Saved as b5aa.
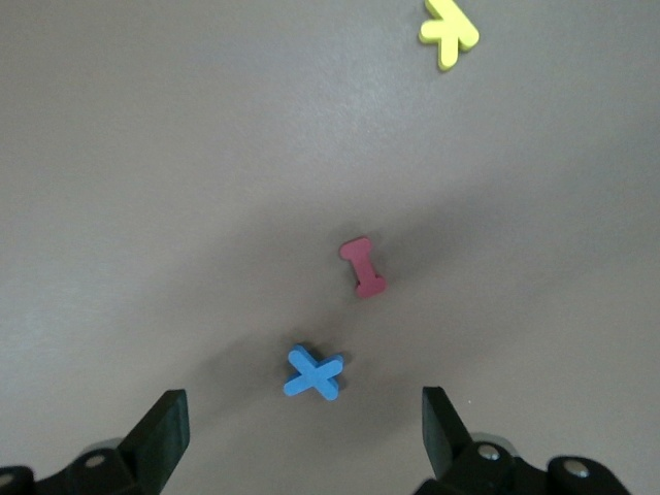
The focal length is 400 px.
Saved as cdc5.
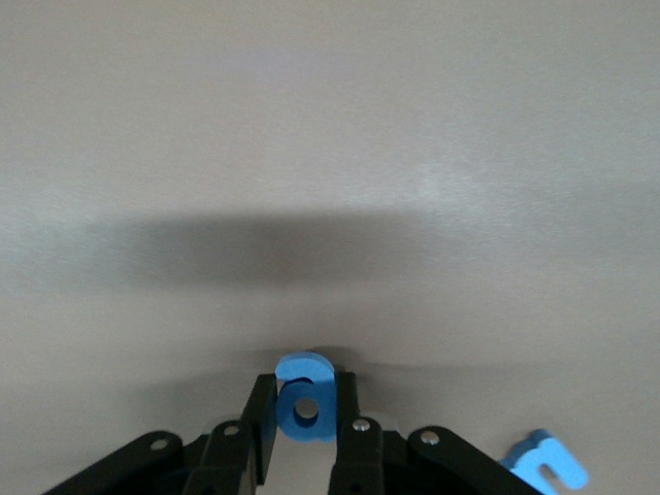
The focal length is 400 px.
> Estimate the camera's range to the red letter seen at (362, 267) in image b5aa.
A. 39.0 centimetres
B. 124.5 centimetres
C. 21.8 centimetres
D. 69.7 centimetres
C. 21.8 centimetres
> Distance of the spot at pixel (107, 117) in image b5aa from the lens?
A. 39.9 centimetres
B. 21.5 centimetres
B. 21.5 centimetres
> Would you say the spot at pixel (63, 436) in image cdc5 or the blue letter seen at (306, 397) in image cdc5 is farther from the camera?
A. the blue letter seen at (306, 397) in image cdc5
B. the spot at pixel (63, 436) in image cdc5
B. the spot at pixel (63, 436) in image cdc5
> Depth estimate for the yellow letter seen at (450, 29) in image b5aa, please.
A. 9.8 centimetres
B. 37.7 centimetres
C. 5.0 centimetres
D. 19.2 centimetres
D. 19.2 centimetres
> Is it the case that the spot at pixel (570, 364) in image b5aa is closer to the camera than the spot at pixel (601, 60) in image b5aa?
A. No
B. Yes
A. No
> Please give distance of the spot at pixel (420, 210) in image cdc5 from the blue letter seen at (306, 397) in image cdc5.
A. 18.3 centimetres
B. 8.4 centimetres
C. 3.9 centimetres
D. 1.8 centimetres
B. 8.4 centimetres
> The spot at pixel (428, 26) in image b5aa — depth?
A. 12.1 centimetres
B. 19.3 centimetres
B. 19.3 centimetres
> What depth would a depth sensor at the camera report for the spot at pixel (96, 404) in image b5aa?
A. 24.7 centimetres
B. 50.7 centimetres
A. 24.7 centimetres
